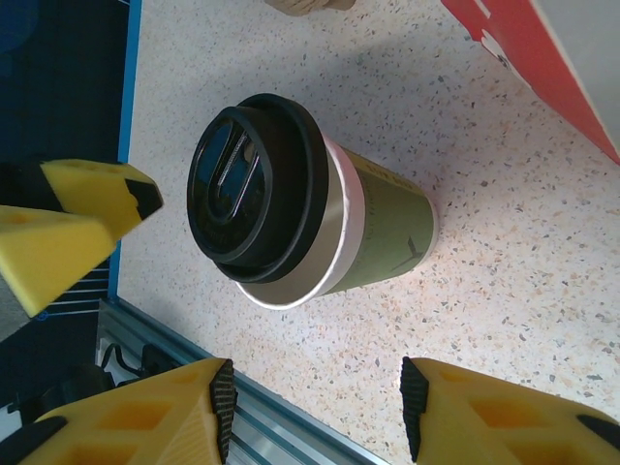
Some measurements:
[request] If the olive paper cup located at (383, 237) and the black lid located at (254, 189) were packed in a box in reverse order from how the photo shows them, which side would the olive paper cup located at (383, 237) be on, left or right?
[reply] left
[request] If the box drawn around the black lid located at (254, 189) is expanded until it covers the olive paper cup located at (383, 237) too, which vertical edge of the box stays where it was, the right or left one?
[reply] left
